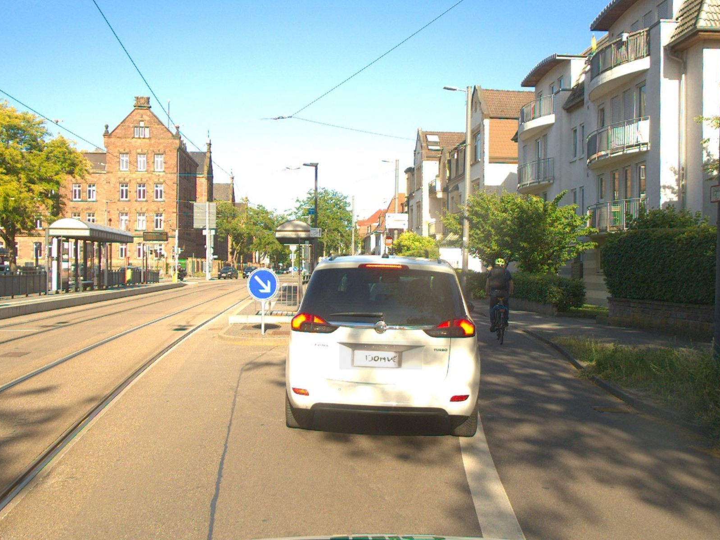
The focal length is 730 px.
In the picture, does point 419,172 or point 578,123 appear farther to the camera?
point 419,172

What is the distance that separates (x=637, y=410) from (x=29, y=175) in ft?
179

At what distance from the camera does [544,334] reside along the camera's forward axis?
17173 millimetres

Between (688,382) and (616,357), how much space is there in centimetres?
229

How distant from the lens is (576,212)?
33.9 meters

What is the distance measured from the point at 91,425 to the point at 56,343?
26.3 ft

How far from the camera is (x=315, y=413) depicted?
7027mm

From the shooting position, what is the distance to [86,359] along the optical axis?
11.8 meters

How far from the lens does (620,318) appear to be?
61.8 ft

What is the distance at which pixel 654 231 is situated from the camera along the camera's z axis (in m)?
17.2

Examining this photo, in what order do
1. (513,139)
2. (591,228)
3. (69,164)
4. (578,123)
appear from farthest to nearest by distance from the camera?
(69,164) → (513,139) → (578,123) → (591,228)

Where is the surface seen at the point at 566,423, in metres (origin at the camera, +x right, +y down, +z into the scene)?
(2.13, 1.51, 7.56)

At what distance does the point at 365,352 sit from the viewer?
640 centimetres

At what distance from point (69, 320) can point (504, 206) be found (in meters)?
21.8

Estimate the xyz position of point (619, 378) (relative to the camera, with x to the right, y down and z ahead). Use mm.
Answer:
(3622, 1439, 10201)

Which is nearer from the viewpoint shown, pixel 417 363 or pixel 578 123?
pixel 417 363

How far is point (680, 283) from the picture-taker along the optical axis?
15889 millimetres

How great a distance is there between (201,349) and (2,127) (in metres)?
45.7

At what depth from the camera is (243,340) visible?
47.5 ft

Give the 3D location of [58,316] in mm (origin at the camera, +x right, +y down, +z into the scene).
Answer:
(-9316, 1359, 22338)

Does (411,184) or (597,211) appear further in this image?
(411,184)

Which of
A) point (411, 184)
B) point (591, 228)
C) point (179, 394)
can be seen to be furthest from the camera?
point (411, 184)

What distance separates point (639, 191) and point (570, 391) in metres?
19.3
